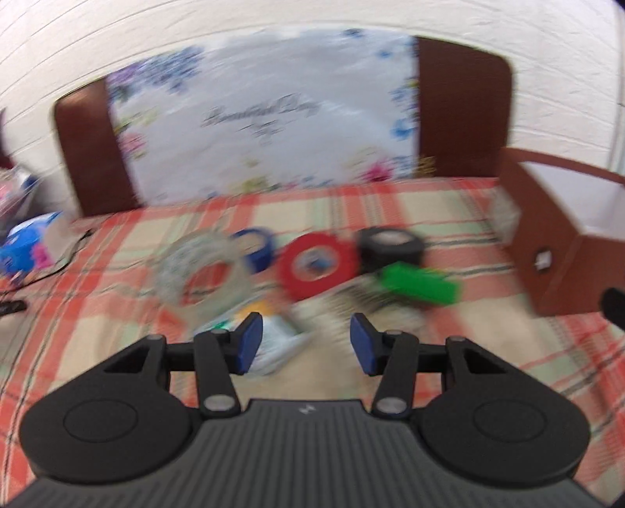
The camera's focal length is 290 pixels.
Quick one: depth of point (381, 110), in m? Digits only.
0.385
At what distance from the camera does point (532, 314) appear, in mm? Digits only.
212
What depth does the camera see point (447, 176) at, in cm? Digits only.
45.1
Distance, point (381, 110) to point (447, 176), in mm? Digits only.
170
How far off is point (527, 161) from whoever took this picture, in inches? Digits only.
10.7
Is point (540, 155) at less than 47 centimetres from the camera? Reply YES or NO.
YES.
